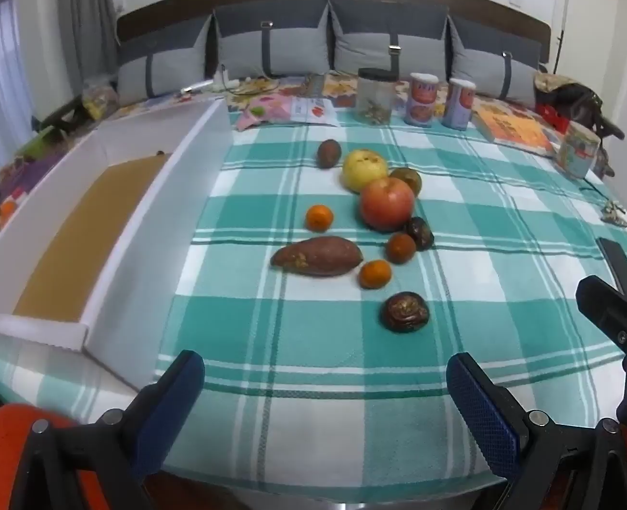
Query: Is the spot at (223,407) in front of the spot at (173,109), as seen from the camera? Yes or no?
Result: Yes
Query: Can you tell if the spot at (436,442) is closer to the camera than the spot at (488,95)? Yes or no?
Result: Yes
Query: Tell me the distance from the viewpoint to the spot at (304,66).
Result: It's 118.6 centimetres away.
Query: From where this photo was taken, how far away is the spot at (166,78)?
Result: 116.0 centimetres.
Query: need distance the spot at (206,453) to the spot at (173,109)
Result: I get 51.8 centimetres.
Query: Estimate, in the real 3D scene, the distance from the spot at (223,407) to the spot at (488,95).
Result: Just about 166.3 centimetres.
